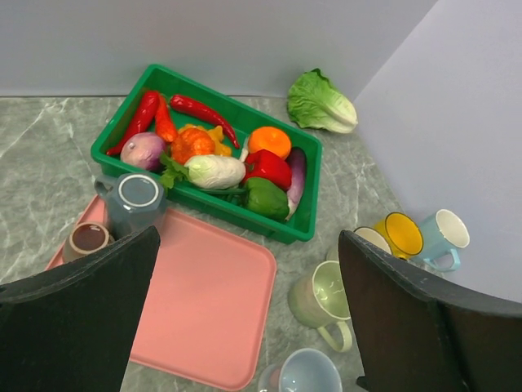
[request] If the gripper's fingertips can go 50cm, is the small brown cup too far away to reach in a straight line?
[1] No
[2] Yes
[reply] [1] No
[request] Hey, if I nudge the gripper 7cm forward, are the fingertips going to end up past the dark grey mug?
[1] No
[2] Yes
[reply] [1] No
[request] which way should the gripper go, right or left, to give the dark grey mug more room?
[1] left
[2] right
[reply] [2] right
